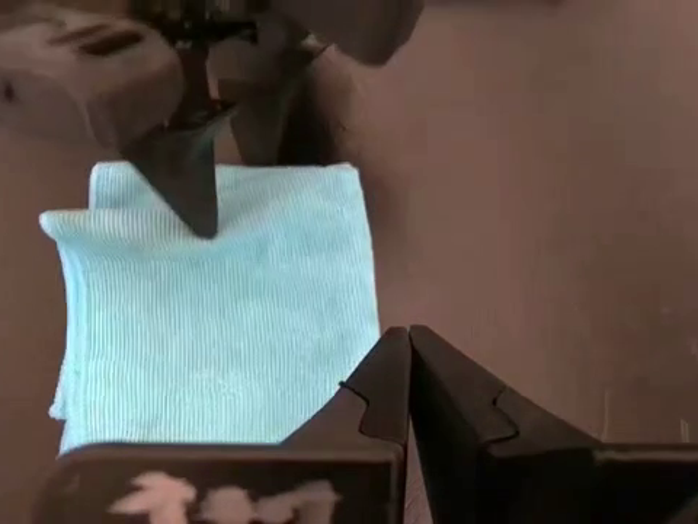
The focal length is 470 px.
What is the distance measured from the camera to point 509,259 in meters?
0.24

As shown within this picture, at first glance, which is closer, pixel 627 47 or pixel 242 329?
pixel 242 329

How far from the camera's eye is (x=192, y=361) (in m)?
0.23

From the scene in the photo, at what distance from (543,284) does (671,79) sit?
0.500 feet

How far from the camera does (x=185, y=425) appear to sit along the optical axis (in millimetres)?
221

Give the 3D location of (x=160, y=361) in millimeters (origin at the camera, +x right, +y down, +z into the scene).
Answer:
(-91, 48, 230)

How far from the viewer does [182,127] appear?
16.0 centimetres

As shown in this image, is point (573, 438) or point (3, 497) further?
point (3, 497)

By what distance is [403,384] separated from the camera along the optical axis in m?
0.07

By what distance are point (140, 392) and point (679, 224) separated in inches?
11.45

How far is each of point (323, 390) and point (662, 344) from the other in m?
0.17

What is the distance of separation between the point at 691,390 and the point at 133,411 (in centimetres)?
27.1

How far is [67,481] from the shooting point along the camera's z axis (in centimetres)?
3.6

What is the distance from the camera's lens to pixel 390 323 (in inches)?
9.29

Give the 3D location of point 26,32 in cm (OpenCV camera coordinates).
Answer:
(-7.8, -5.5, 11.5)

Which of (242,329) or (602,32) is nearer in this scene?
(242,329)

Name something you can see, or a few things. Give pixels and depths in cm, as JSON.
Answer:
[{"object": "folded towel", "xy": [214, 320], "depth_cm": 23.5}]

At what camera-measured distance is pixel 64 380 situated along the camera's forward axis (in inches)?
9.06
